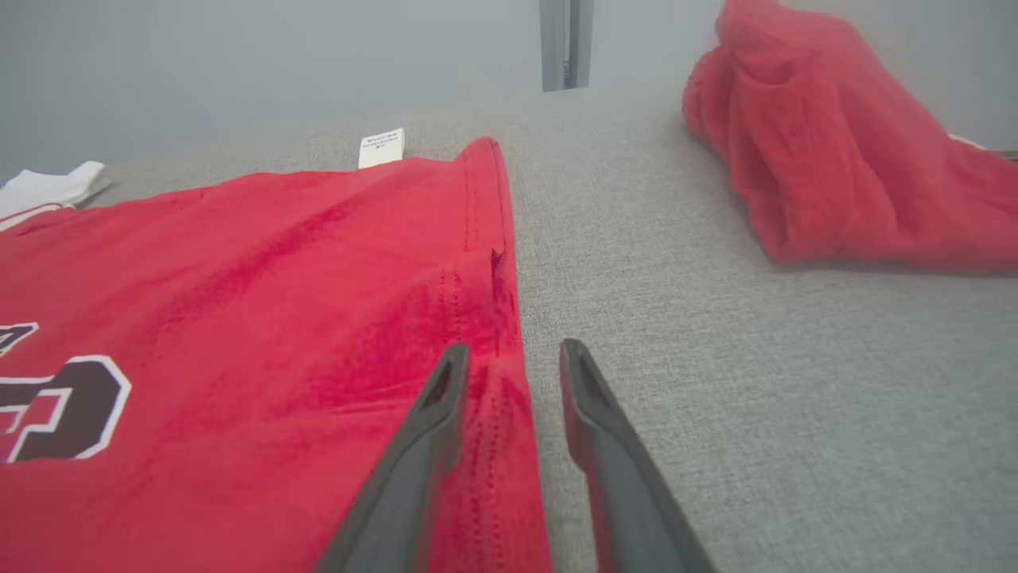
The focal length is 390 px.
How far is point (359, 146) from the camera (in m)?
0.255
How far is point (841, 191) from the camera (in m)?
0.136
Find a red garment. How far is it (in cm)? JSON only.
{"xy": [270, 295], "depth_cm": 16.4}
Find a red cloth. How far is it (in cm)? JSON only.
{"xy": [856, 181], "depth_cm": 13.8}
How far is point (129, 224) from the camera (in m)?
0.204
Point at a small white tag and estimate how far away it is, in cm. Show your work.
Position in the image: (379, 146)
Edges: (359, 153), (404, 142)
Span in pixels = sqrt((404 - 359)^2 + (153 - 142)^2) = 46 px
Physical span ≈ 2.7 cm
Depth = focal length * physical span / span in pixels = 390 * 2.7 / 46 = 22.9 cm
